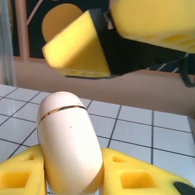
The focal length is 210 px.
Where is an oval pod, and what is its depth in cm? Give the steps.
Pixel: (69, 150)
Edges: (43, 153), (98, 141)
Size in the image = sqrt((98 - 43)^2 + (153 - 141)^2) = 56 px
Physical size ≈ 2.1 cm
Depth = focal length * physical size / size in the image = 210 * 2.1 / 56 = 7.9 cm
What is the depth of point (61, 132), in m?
0.076
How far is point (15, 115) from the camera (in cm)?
63.5
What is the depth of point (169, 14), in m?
0.085
